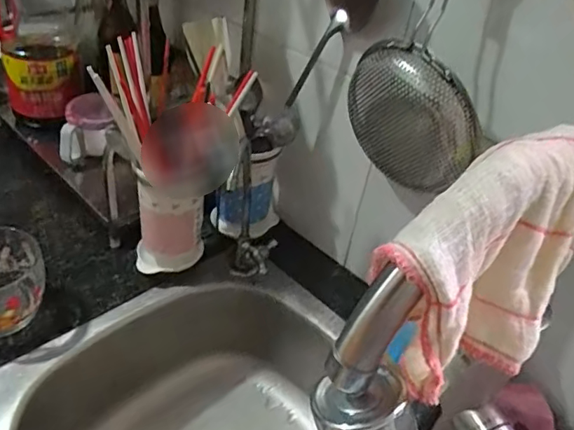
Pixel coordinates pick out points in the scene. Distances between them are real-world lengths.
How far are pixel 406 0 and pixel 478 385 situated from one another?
360 millimetres

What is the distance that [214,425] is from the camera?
0.670m

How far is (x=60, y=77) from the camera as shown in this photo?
2.690 feet

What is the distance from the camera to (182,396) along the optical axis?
688mm

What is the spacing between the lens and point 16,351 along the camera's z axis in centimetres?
54.8

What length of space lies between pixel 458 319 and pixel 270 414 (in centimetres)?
51.9

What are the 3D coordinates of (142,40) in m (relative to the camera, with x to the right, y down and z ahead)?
(-0.170, -0.205, 0.608)

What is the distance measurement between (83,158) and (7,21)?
12.05 inches

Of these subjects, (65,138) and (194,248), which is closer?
(194,248)

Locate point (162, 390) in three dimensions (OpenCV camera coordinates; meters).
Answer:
(-0.163, 0.230, 0.681)

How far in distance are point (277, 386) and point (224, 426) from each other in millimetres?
87

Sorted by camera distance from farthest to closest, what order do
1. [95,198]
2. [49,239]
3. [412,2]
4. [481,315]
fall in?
[95,198], [49,239], [412,2], [481,315]

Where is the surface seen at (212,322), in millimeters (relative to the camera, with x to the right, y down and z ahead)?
(-95, 137, 665)

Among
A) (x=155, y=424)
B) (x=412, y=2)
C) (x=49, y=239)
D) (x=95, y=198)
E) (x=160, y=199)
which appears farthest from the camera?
(x=95, y=198)

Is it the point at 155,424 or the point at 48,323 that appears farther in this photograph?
the point at 155,424

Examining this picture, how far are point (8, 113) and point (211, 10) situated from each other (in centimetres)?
44.9

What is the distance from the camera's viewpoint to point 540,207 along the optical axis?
244 millimetres

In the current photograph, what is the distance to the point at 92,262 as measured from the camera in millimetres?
677

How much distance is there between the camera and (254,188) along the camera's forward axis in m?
0.663

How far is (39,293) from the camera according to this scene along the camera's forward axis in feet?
1.815

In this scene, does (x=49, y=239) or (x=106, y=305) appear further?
(x=49, y=239)

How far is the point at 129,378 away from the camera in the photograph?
0.654m

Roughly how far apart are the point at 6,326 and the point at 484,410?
18.59 inches
